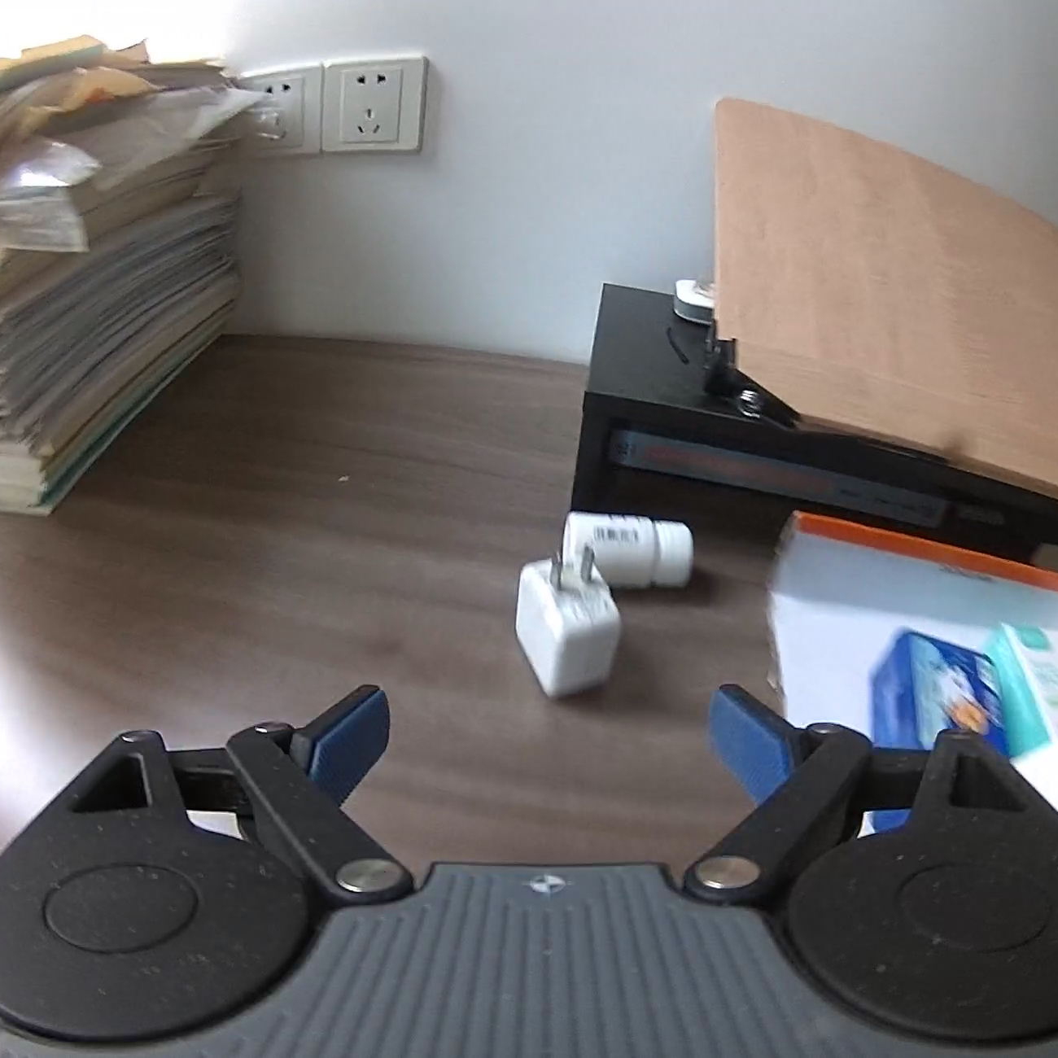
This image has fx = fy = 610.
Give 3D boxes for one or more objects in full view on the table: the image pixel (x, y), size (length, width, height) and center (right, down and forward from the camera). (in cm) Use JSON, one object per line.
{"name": "white plug adapter", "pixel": [568, 618], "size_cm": [3.5, 3.0, 4.1], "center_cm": [1.2, 4.0, 22.9]}

